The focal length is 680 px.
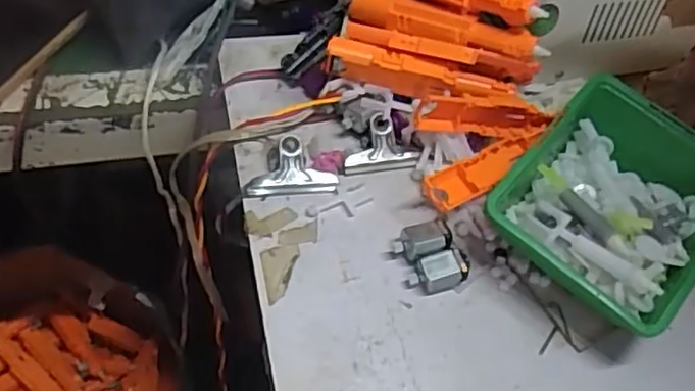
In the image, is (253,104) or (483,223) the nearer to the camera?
(483,223)

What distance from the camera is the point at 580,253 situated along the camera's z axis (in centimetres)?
36.1

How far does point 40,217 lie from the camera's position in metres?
0.760

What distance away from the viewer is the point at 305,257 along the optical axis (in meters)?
0.387

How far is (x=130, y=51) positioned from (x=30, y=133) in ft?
0.305

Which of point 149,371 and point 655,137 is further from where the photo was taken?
point 149,371

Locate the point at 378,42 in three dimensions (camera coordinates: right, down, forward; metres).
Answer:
(0.019, -0.095, 0.421)

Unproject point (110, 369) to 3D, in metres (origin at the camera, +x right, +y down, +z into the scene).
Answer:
(-0.267, 0.196, 0.770)

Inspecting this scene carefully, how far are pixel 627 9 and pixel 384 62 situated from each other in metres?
0.162

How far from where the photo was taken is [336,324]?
0.367m

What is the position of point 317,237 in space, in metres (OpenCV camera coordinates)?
(-0.017, 0.024, 0.396)

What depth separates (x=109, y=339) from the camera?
80.7 centimetres

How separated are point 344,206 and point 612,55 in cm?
21.4

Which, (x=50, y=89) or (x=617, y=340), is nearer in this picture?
(x=617, y=340)

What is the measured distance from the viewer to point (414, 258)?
1.258ft

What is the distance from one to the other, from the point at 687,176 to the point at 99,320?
64.8 centimetres

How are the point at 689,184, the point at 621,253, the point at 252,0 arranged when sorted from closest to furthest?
1. the point at 621,253
2. the point at 689,184
3. the point at 252,0

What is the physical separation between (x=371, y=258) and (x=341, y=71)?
0.394ft

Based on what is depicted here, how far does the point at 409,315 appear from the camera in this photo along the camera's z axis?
1.227 feet

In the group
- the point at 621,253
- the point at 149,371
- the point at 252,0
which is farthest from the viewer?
the point at 149,371

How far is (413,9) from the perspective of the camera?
42.8cm

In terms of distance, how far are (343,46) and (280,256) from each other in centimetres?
13.7

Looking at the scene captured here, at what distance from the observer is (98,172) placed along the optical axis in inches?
30.85
